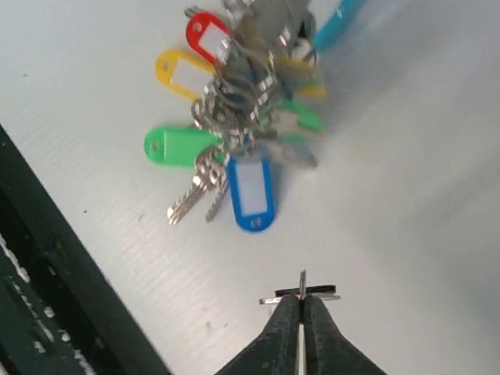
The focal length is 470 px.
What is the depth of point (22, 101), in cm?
28.8
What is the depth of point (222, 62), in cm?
17.6
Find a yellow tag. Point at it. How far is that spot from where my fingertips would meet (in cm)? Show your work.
Where the fingertips would meet: at (300, 303), depth ≈ 14.9 cm
Yellow tag: at (185, 72), depth ≈ 27.0 cm
Ahead = object depth - fingertip depth = 27.0 - 14.9 = 12.1 cm
Right of the fingertips ≈ -6.8 cm
Down from the fingertips ≈ -12.0 cm
Distance = √(ahead² + right² + down²) = √(12.1² + (-6.8)² + (-12.0)²) = 18.3 cm
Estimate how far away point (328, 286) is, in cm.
25.2
